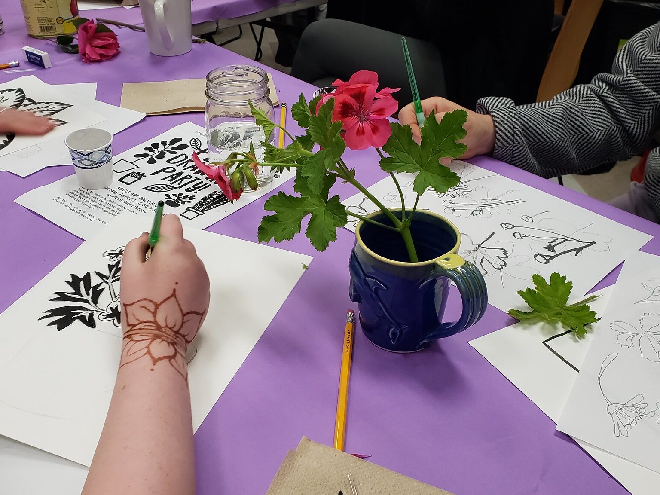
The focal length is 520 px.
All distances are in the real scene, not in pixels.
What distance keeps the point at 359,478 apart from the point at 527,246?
42 cm

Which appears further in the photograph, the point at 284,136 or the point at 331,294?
the point at 284,136

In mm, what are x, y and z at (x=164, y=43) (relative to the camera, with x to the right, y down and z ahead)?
(-388, -477, 1195)

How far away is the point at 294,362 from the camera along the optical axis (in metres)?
0.53

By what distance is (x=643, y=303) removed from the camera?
0.62m

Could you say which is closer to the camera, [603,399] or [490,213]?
[603,399]

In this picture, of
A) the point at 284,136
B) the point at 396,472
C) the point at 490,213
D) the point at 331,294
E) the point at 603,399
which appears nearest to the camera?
the point at 396,472

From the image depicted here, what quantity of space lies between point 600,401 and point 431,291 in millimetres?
199

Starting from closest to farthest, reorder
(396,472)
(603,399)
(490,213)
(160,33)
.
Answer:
(396,472)
(603,399)
(490,213)
(160,33)

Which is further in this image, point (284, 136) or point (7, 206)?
point (284, 136)

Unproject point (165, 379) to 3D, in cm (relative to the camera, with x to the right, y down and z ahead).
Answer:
(-15, 12, 47)

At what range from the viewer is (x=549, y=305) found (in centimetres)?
60

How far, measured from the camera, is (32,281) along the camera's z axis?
608mm

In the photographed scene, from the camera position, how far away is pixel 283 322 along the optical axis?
0.58m

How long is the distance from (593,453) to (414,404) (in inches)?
6.3

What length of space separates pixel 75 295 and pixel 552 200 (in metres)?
0.68

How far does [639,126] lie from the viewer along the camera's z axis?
3.15 ft

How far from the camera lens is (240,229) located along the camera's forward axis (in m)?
0.72

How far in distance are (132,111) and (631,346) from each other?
2.92 ft

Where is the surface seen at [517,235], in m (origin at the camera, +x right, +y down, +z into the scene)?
(0.26, -0.02, 0.72)

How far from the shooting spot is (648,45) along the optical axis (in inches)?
37.1

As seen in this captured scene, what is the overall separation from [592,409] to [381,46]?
1.28 metres

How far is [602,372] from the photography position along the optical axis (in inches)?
21.3
